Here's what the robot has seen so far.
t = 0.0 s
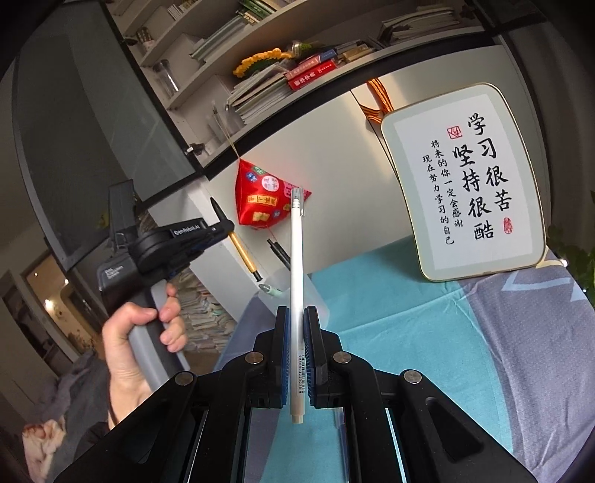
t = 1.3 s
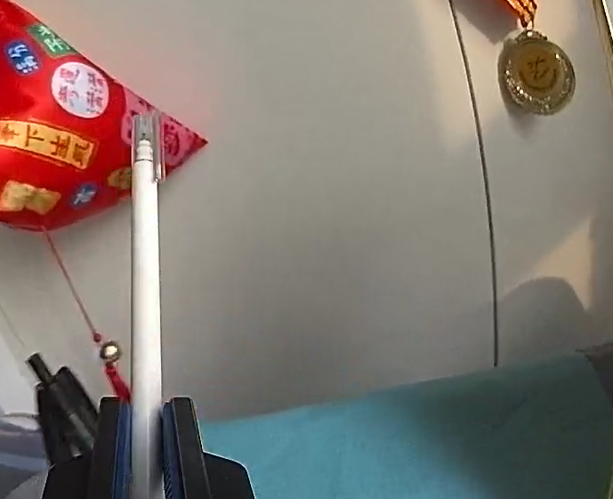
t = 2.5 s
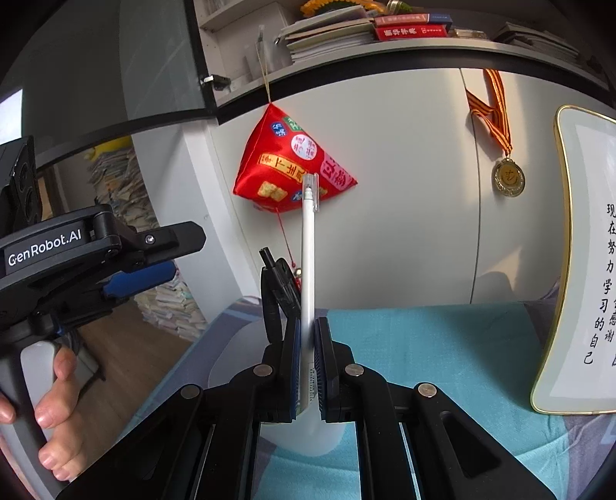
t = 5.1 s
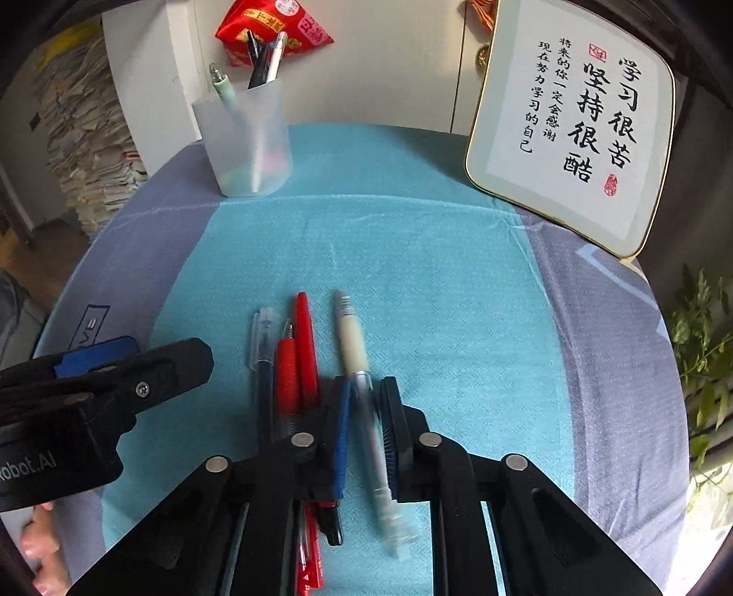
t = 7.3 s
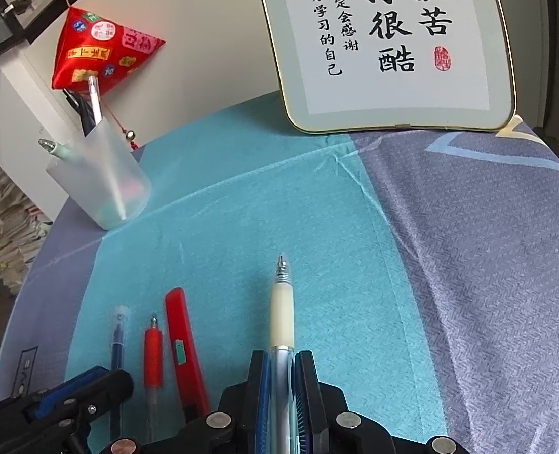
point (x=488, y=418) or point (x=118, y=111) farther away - point (x=118, y=111)
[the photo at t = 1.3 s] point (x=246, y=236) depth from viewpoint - 19.3 in
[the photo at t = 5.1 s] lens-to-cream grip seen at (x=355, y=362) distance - 5.1 in
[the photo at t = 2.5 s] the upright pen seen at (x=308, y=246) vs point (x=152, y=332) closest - the upright pen seen at (x=308, y=246)
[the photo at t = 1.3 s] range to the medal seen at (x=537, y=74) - 15.8 in
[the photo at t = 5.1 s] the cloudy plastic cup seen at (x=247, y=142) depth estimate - 6.9 in
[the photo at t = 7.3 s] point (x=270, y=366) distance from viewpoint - 4.3 in
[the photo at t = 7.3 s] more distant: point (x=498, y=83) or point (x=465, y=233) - point (x=498, y=83)
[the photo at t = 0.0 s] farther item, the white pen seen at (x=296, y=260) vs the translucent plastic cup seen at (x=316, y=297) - the translucent plastic cup
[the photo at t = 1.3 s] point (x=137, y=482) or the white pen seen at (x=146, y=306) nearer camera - point (x=137, y=482)
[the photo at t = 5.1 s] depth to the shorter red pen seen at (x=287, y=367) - 5.0 in
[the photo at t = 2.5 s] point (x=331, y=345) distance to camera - 3.7 in
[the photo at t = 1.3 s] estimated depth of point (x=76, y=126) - 13.5 in
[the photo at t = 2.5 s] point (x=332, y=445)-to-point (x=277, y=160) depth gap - 6.5 in
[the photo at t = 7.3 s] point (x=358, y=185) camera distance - 8.0 in
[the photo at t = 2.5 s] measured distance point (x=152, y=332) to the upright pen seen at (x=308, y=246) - 61.2 in
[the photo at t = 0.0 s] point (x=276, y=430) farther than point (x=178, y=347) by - 1.8 in
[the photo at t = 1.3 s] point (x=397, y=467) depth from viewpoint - 10.3 in
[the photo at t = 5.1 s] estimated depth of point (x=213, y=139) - 6.6 in
